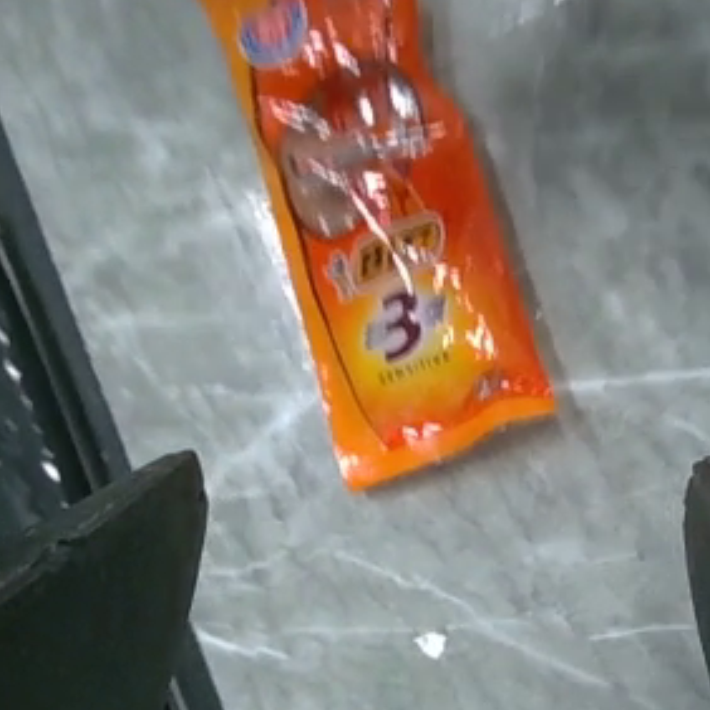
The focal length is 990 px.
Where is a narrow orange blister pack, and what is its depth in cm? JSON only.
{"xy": [416, 323], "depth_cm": 30.0}
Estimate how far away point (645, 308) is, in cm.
30.8
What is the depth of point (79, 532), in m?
0.109
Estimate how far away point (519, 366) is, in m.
0.295
